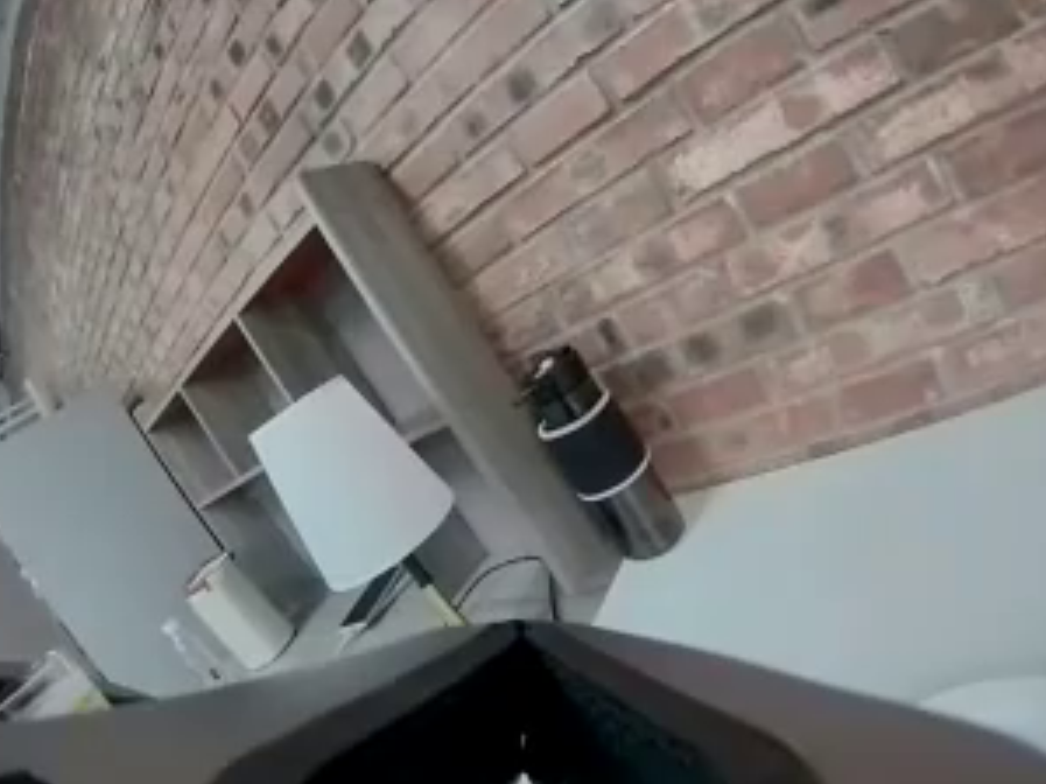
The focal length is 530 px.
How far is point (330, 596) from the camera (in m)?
1.08
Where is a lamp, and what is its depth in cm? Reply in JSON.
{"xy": [362, 502], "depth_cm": 46.6}
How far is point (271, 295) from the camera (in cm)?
72.0
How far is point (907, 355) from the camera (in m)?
0.46
